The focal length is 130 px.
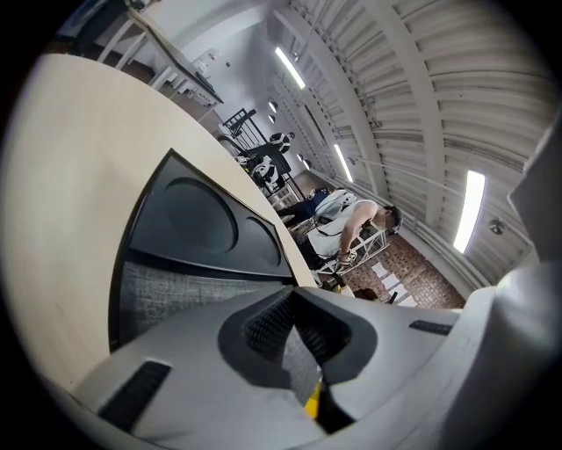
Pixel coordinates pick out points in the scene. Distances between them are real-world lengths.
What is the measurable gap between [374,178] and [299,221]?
6.950 ft

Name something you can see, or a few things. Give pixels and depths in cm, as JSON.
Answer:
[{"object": "dark tray", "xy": [203, 220], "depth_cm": 10.2}]

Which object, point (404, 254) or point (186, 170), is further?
point (404, 254)

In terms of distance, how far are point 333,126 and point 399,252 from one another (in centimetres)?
384.8

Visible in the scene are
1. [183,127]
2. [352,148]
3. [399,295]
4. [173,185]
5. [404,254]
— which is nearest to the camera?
[173,185]

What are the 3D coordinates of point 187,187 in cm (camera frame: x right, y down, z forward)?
(-9.1, -2.8, 9.8)

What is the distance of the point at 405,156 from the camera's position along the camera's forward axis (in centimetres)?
182.0

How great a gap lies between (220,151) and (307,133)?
453.6cm

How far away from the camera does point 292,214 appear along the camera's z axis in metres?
2.570

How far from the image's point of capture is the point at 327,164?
449.2 cm

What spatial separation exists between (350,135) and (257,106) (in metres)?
3.492

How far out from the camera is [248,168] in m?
1.144

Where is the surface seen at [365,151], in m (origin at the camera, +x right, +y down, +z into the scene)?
(1.625, -1.446, 2.444)

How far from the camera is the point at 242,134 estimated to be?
446.0 centimetres

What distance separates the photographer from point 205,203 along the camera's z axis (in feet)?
0.371

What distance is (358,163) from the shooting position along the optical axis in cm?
328.4

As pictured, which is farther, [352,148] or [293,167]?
[293,167]

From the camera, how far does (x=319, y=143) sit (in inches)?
163.15
